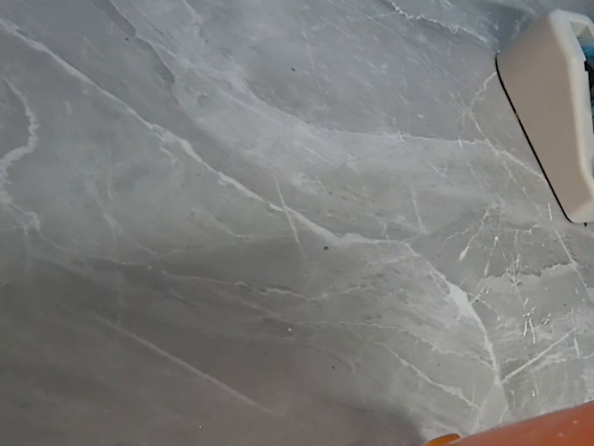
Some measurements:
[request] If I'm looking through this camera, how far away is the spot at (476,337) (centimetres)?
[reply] 26.0
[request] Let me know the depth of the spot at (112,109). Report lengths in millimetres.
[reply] 242
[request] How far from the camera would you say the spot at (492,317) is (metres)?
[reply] 0.269
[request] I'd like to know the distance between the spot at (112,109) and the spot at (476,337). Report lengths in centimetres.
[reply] 17.0
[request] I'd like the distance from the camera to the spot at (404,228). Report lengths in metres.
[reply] 0.272
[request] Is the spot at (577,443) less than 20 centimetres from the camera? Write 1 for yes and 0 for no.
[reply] 1
